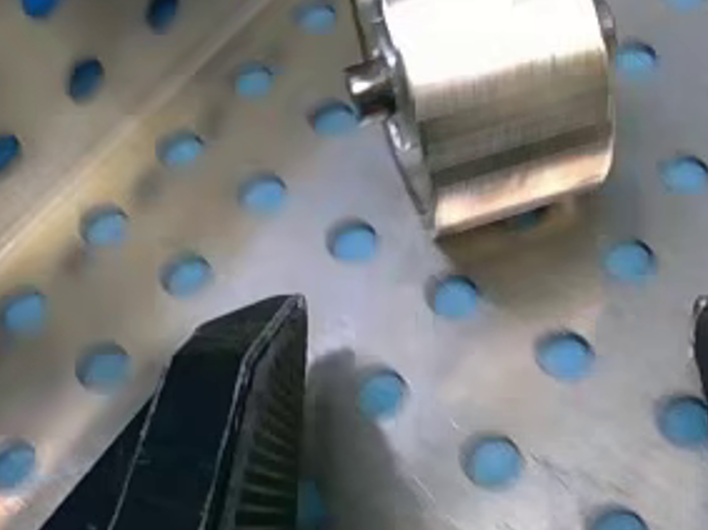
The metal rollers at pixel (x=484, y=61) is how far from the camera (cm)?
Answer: 10.1 cm
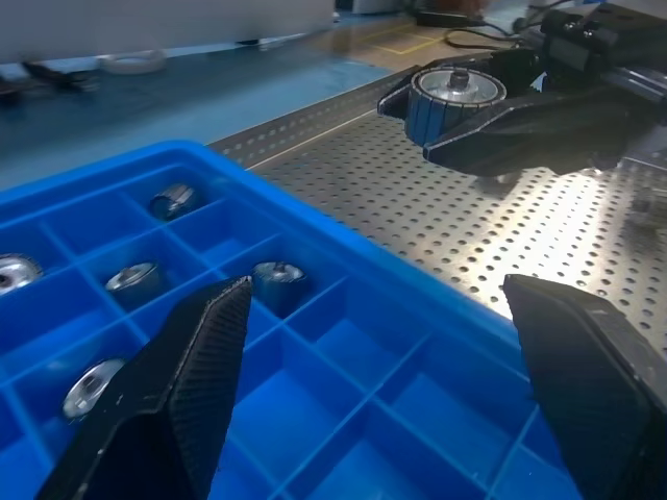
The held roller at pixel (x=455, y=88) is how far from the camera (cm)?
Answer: 16.1 cm
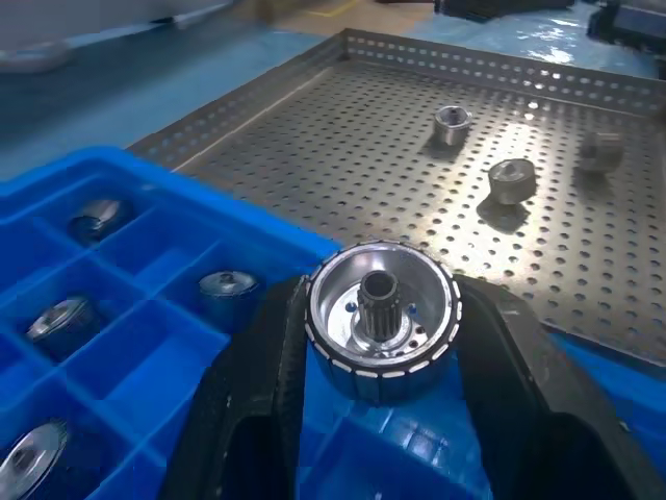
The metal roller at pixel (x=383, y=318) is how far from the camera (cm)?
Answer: 9.0 cm
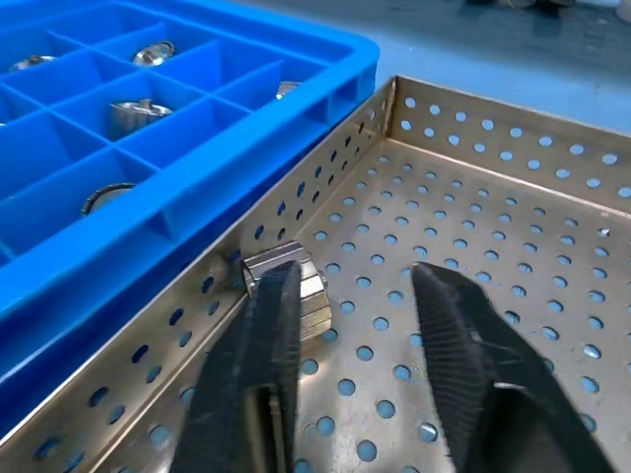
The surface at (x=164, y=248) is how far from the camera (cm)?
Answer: 12.2 cm
